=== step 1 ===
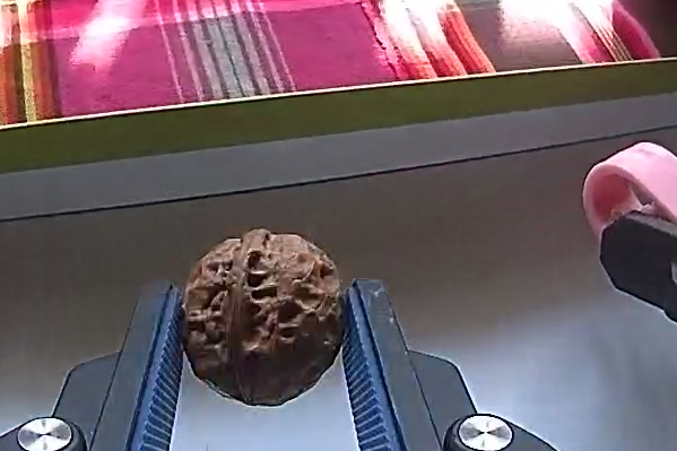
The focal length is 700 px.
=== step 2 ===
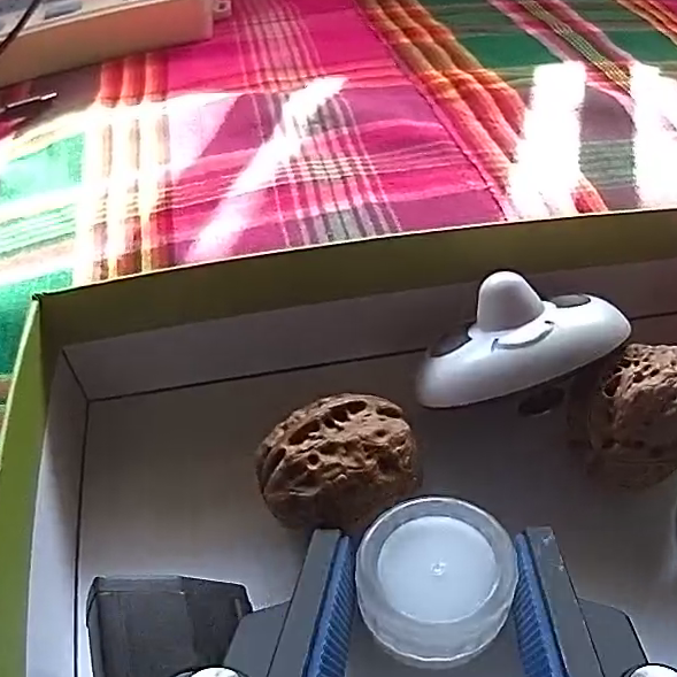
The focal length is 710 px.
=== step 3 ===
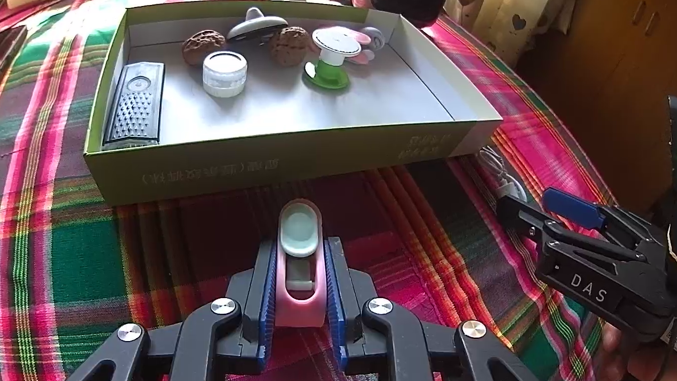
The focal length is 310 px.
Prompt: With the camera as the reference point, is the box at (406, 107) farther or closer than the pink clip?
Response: farther

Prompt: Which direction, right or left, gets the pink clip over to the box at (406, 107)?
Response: right

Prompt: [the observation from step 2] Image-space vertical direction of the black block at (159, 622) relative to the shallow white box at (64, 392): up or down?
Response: down

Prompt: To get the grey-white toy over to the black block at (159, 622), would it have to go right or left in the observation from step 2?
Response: left

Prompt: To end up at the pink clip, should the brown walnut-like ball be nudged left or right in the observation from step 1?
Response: right

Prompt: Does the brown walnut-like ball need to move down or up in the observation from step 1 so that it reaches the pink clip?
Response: up

